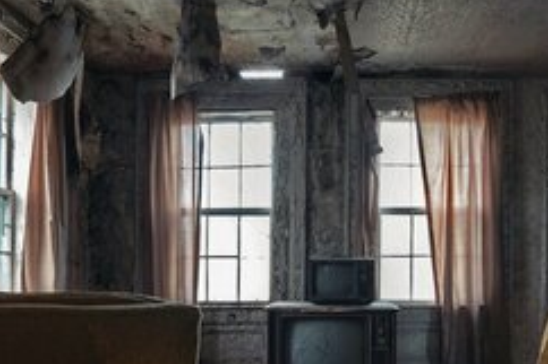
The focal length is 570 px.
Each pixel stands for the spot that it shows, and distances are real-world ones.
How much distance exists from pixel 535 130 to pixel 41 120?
3697 mm

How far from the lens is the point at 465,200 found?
4.49 meters

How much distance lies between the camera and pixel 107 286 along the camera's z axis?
4771 millimetres

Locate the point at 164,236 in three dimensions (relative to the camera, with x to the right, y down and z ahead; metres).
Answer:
(-0.84, 0.46, 4.63)

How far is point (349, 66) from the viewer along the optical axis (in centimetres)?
395

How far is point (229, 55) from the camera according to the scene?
4.56 meters

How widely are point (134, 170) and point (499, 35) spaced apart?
9.72ft

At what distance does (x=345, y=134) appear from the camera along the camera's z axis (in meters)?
4.78

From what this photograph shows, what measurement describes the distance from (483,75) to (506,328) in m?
2.08

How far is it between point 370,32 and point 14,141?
2412mm

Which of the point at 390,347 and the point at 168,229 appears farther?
the point at 168,229

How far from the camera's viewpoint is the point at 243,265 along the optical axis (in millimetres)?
4816

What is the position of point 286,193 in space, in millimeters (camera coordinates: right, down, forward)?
(123, 121, 4765)

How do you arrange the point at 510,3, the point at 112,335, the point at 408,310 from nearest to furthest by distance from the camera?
1. the point at 112,335
2. the point at 510,3
3. the point at 408,310

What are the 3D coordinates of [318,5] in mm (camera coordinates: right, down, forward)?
(293, -1034, 3706)

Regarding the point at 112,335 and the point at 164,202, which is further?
the point at 164,202

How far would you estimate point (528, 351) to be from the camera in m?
4.36

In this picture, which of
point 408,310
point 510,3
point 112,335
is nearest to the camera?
point 112,335

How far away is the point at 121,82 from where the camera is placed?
5.04m

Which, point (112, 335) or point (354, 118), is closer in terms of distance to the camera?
point (112, 335)

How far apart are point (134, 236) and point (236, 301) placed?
3.22 feet

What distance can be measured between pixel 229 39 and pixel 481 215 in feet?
7.56

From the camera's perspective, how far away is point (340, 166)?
4757mm
